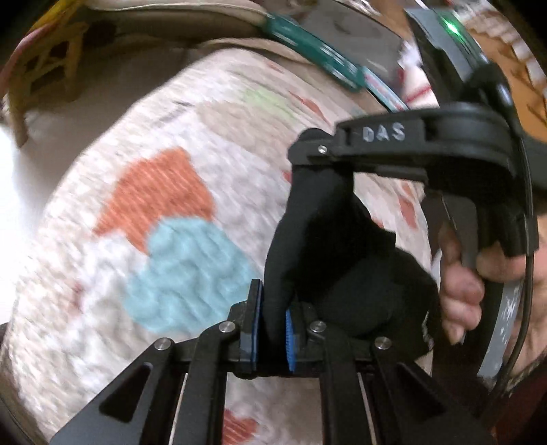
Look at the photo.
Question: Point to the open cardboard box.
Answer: No open cardboard box in view

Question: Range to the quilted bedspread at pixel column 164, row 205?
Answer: 138 mm

